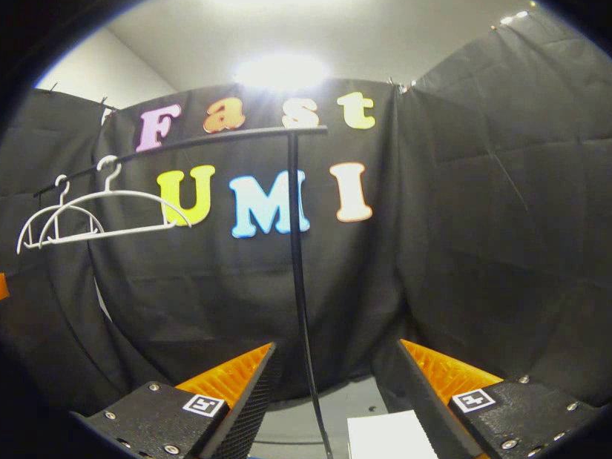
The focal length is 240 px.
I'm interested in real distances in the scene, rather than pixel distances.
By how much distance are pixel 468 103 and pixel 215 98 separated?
3.894 ft

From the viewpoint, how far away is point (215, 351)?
1.013m

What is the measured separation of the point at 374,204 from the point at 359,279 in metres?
0.409

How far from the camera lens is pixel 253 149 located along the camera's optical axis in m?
1.056

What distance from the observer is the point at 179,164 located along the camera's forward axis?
104.1cm

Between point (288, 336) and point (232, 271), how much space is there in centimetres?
43.4

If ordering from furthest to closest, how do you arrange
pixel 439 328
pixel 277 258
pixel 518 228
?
pixel 277 258 > pixel 439 328 > pixel 518 228

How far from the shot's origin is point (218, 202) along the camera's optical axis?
1.037 m

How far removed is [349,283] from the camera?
1.050 m

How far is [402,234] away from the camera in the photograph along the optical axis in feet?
3.346

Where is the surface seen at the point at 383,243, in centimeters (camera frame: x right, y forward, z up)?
(35.8, 106.4, -7.3)

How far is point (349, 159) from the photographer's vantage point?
1.051 meters

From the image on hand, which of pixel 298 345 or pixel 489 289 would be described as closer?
pixel 489 289

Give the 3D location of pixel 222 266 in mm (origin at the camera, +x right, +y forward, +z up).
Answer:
(-384, 1023, -185)

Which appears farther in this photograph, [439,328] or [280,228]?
[280,228]

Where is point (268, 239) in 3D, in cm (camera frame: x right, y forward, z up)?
(-16.4, 103.6, -5.1)

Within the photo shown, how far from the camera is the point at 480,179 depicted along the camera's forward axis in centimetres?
58.3

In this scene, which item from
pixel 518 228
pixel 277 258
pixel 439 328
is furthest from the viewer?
pixel 277 258

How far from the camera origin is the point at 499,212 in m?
0.510

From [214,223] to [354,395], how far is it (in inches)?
49.32

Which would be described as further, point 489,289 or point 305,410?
point 305,410

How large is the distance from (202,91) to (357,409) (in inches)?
82.93

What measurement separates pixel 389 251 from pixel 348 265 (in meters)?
0.215
